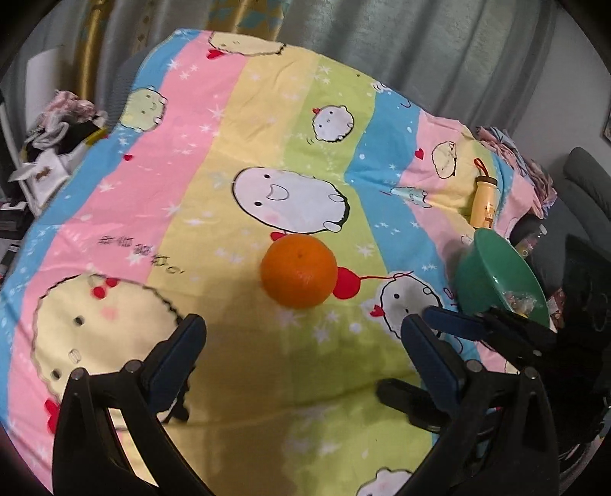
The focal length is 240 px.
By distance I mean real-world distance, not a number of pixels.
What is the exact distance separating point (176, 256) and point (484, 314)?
0.267 metres

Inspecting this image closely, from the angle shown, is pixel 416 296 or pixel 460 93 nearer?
pixel 416 296

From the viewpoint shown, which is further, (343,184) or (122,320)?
(343,184)

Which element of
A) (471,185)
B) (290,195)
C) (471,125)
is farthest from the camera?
(471,125)

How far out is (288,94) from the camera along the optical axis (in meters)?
0.332

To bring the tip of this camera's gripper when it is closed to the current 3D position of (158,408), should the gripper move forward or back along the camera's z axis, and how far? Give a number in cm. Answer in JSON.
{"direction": "back", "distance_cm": 7.6}

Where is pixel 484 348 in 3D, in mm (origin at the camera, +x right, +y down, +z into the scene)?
(245, 136, 230)

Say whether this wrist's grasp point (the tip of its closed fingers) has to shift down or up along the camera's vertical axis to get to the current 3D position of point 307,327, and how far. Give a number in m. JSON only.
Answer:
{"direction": "down", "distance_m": 0.031}

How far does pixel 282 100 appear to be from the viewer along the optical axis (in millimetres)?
334

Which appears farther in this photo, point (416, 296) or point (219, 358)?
point (416, 296)

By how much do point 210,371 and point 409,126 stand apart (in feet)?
1.713

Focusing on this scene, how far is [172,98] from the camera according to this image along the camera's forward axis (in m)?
0.278

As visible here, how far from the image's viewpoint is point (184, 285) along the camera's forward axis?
0.574ft

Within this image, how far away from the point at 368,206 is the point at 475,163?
39.0 centimetres

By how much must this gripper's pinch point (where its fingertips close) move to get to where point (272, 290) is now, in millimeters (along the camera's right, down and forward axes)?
(-27, -2, 53)

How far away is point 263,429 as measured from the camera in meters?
0.121

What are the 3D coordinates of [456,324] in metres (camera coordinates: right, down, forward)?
(0.115, 0.058, 0.145)

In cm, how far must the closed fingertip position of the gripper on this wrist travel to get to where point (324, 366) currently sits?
7.2

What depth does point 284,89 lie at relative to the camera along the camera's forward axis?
1.071 feet

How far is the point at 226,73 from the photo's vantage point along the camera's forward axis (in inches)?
11.34

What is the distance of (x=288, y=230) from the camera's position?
10.44 inches

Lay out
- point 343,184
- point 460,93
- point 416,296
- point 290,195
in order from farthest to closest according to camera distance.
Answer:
point 460,93 > point 343,184 > point 290,195 > point 416,296

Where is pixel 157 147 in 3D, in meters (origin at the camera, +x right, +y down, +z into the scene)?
(-0.227, -0.156, 0.280)

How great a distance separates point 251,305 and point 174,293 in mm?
66

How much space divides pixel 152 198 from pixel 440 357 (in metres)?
0.293

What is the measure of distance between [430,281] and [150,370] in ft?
1.046

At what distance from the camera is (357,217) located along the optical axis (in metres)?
0.331
